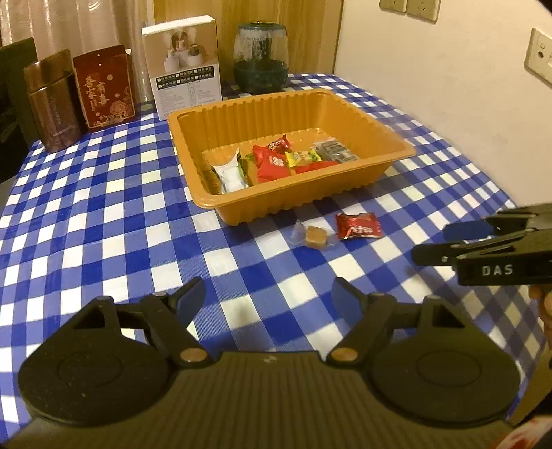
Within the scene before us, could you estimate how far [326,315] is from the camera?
0.207m

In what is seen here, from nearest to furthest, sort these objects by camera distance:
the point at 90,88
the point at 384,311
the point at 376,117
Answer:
the point at 384,311, the point at 90,88, the point at 376,117

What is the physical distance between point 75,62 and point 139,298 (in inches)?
17.07

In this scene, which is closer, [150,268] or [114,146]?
[150,268]

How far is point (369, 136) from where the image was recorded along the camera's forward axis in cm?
33.6

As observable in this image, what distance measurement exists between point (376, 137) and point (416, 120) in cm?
29.1

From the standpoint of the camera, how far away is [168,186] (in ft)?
1.033

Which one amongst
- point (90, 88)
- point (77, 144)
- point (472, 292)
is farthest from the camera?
point (77, 144)

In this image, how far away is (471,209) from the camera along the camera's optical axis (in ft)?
1.000

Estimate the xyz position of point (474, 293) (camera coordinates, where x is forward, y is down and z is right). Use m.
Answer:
(0.211, 0.085, 0.230)

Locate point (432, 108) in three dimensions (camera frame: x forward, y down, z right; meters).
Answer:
(0.450, -0.244, 0.363)

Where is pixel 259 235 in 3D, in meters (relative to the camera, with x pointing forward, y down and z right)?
(0.266, 0.017, -0.010)

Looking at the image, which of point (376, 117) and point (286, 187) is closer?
point (286, 187)

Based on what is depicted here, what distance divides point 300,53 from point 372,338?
73.1cm

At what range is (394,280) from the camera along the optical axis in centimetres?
22.8

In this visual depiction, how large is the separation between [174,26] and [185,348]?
481 millimetres

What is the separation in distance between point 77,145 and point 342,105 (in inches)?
19.40

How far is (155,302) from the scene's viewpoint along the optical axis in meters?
0.087

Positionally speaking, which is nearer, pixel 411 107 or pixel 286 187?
pixel 286 187

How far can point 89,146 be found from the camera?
379 millimetres

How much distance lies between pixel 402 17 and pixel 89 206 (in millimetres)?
717

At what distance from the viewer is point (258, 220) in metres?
0.280

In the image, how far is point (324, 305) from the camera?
0.700 feet
